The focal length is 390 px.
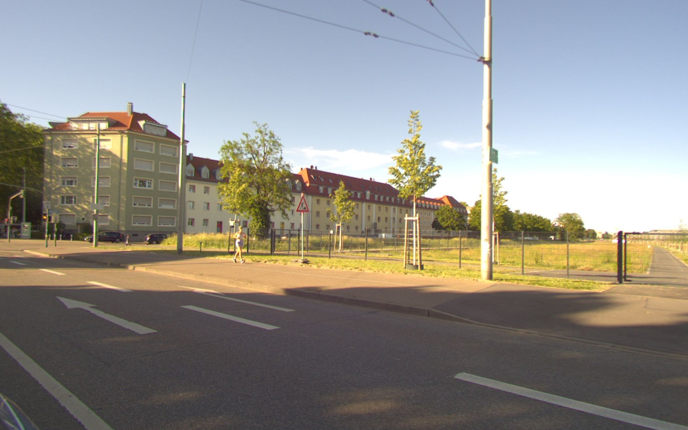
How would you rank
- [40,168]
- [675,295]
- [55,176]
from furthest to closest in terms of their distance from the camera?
[40,168], [55,176], [675,295]

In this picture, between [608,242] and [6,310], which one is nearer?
[6,310]

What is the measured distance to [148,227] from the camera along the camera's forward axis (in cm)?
6240

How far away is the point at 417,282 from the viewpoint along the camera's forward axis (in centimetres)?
1246

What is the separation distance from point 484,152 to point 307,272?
799cm

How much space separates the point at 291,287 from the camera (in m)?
11.8

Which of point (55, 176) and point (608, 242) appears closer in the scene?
point (608, 242)

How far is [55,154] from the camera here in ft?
199

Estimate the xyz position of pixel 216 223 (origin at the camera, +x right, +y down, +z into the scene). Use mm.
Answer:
(-23679, 1622, 71994)

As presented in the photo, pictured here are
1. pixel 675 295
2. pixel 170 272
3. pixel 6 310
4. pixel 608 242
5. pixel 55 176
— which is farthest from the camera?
pixel 55 176

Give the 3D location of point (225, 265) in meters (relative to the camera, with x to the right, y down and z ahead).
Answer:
(-5.83, 2.42, 19.14)

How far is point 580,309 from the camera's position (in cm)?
844

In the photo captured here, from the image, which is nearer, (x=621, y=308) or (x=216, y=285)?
(x=621, y=308)

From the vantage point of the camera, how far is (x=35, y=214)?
64650 mm

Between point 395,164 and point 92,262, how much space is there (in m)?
18.0

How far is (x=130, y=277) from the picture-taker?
15581mm

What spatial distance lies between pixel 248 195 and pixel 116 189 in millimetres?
47590

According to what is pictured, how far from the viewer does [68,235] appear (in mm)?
58685

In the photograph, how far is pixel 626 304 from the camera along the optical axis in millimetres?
8840

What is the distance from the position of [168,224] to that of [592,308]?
66.3 meters

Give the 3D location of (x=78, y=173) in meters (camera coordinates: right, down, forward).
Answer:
(-41.69, -6.36, 60.14)

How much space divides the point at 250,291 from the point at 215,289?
5.61 feet

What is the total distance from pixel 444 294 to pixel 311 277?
5.43m
